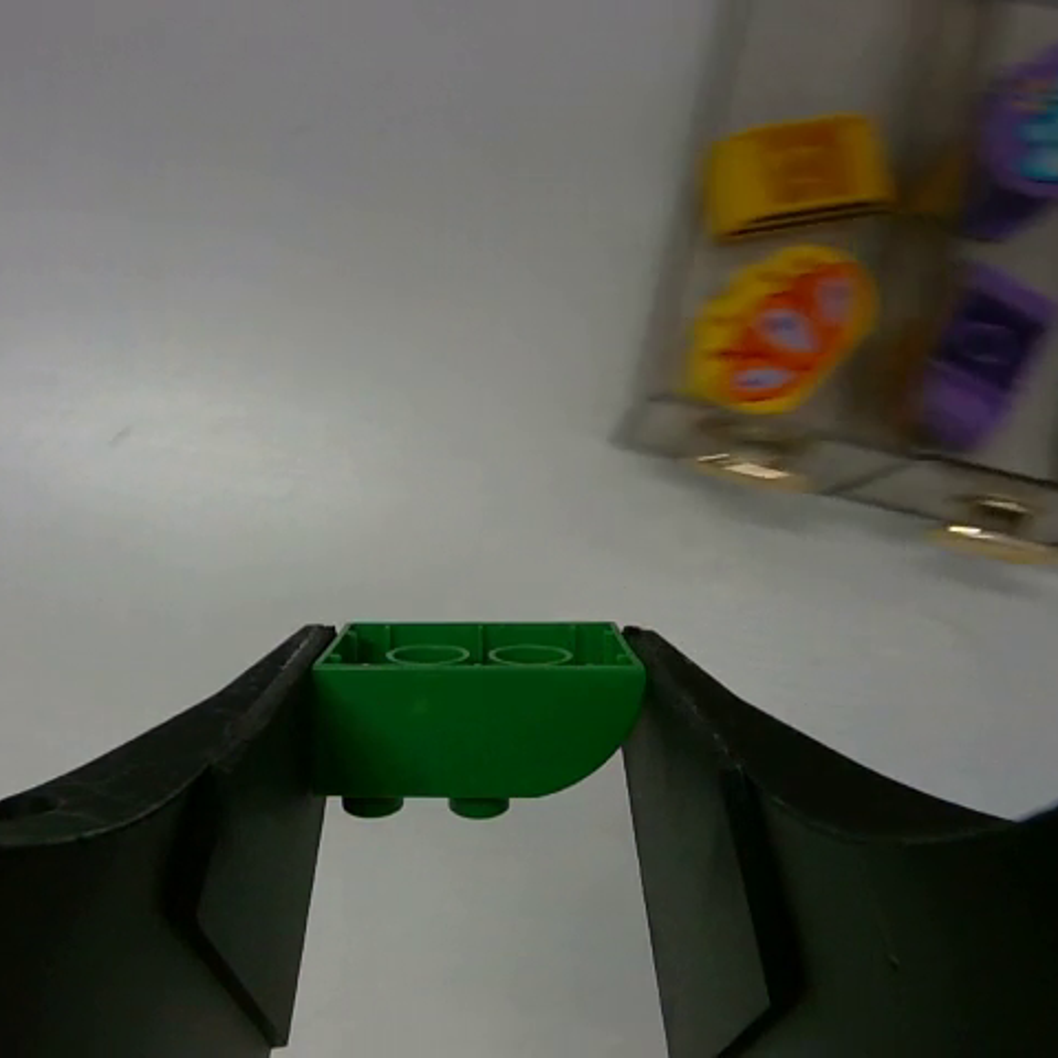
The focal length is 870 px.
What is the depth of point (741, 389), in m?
0.277
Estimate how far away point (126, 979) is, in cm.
6.6
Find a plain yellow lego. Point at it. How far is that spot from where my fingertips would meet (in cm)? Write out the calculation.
Where the fingertips would meet: pixel (475, 647), depth ≈ 14.9 cm
Plain yellow lego: pixel (814, 170), depth ≈ 29.8 cm
Forward = object depth - fingertip depth = 29.8 - 14.9 = 14.9 cm
Right of the fingertips ≈ 11.7 cm
Down from the fingertips ≈ -14.3 cm
Total distance = sqrt(forward^2 + right^2 + down^2) = sqrt(14.9^2 + 11.7^2 + (-14.3)^2) = 23.7 cm
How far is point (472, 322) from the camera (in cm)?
31.4
